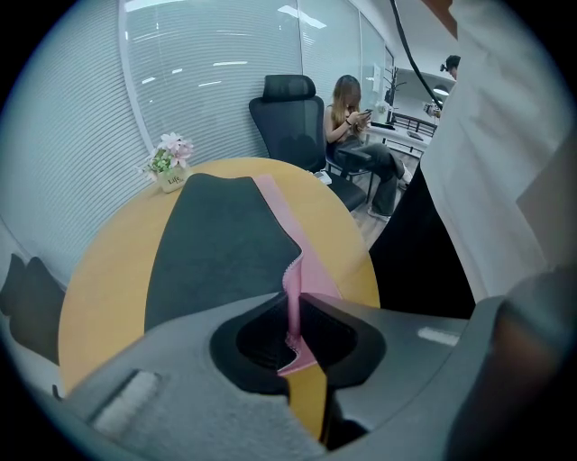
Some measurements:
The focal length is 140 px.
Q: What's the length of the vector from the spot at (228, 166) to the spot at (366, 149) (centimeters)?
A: 86.4
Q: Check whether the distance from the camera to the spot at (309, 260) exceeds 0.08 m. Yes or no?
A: Yes
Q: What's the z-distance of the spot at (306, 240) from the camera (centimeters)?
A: 19.4
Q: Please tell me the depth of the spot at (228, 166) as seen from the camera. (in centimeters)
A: 47.6
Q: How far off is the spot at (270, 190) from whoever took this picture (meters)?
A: 0.300
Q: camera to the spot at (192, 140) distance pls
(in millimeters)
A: 562
